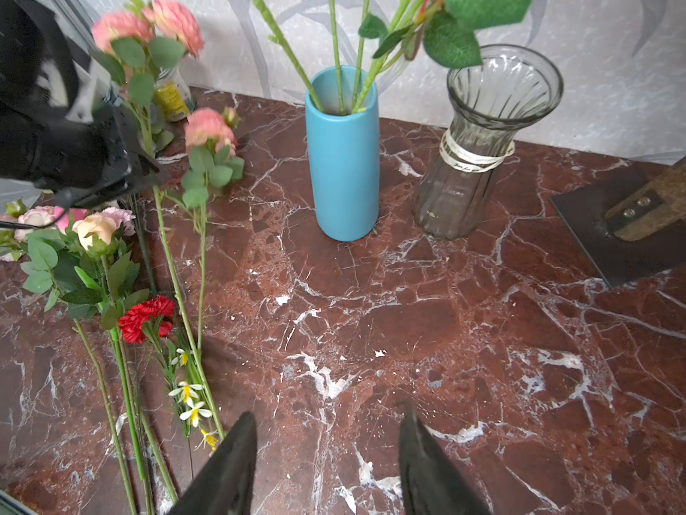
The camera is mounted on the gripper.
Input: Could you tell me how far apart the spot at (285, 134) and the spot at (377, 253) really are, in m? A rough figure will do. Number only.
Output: 0.29
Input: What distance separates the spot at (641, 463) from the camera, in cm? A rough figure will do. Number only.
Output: 34
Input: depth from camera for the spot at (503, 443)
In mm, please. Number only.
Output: 353
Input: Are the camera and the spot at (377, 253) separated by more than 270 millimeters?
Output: Yep
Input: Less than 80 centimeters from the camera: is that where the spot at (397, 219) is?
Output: Yep
